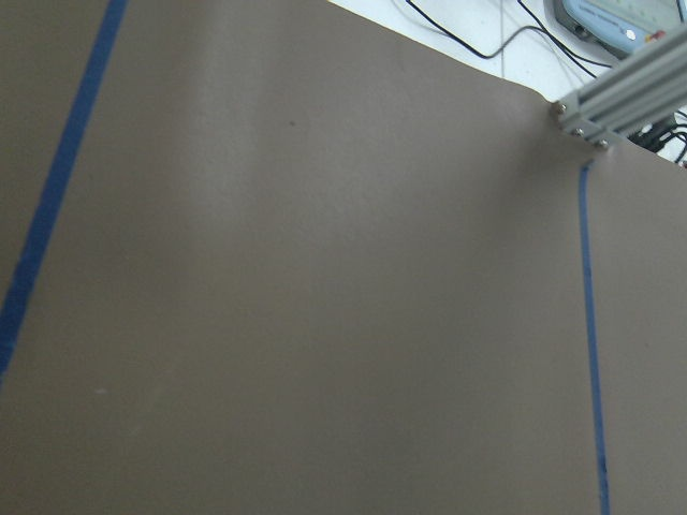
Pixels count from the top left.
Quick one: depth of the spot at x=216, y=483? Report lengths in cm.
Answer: Roughly 25.2 cm from the viewpoint.
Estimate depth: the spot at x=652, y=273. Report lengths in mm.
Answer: Close to 464 mm.
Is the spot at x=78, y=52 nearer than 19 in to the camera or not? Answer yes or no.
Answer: Yes
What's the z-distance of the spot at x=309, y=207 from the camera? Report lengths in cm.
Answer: 32.0 cm, roughly.
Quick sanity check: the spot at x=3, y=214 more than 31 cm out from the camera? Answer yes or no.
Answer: No
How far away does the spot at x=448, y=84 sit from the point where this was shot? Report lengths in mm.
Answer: 409 mm or so.
